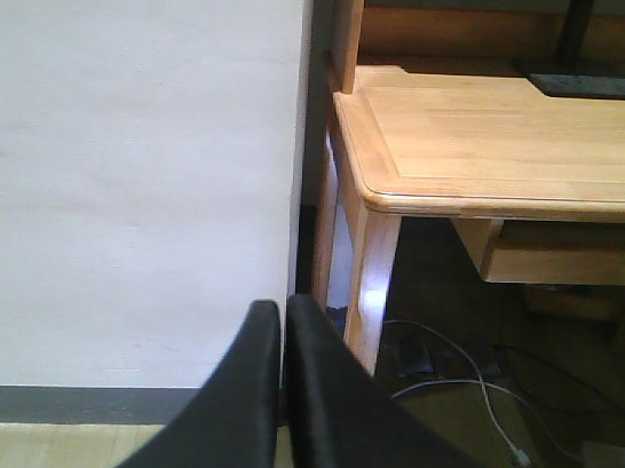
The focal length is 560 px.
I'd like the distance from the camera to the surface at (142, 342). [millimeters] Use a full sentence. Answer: The depth of the surface at (142, 342) is 1053 millimeters.
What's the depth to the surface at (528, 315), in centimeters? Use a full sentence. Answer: Along the camera's viewing axis, the surface at (528, 315) is 156.5 centimeters out.
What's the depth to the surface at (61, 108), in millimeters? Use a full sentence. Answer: From the viewpoint of this photo, the surface at (61, 108) is 795 millimeters away.
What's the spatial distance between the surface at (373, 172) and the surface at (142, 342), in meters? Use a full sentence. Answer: The vector from the surface at (373, 172) to the surface at (142, 342) has a length of 0.637 meters.
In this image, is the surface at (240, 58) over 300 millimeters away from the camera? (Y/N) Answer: Y
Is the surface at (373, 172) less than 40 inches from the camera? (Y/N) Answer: Y
